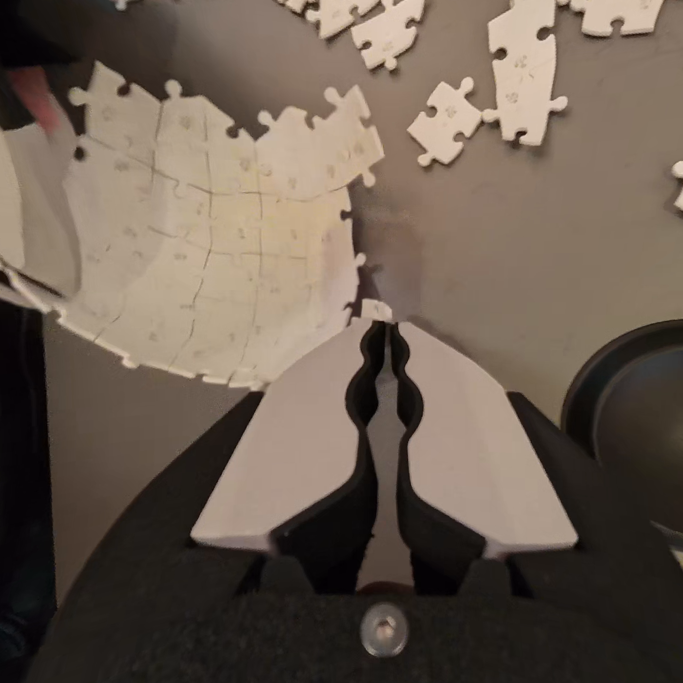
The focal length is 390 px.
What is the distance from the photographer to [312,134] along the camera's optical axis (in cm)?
17.1

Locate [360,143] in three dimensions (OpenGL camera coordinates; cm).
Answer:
(1.0, 7.9, -16.1)

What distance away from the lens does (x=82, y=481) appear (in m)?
0.274

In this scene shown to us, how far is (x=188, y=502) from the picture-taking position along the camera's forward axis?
0.071 metres

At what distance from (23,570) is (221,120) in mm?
331

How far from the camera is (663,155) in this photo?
147 millimetres

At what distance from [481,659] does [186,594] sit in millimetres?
41

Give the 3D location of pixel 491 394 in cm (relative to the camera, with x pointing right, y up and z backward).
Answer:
(3.7, -1.3, -9.0)

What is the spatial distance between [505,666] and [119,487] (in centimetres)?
27.3

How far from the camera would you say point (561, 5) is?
163mm

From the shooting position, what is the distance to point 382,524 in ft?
0.622

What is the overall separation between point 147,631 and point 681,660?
6.9 cm

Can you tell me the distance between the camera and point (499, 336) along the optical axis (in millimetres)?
171

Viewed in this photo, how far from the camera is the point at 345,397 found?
0.092 metres

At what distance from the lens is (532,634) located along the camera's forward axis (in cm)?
4.5

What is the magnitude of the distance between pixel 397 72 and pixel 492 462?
198 mm

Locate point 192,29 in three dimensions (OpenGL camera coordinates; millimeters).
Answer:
(-82, 180, -249)
